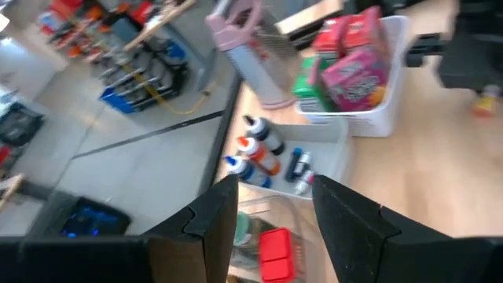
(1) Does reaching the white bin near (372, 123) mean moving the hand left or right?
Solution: right
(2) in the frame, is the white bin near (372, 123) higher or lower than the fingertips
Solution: higher
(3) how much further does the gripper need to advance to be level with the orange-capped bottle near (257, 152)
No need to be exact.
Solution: roughly 32 cm
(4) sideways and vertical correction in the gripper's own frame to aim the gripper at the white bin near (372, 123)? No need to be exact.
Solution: right: 17 cm; down: 5 cm
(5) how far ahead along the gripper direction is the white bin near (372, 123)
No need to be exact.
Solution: roughly 27 cm
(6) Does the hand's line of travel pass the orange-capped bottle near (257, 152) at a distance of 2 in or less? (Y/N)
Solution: N
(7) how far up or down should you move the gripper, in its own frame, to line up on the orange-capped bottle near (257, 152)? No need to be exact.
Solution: down: 11 cm
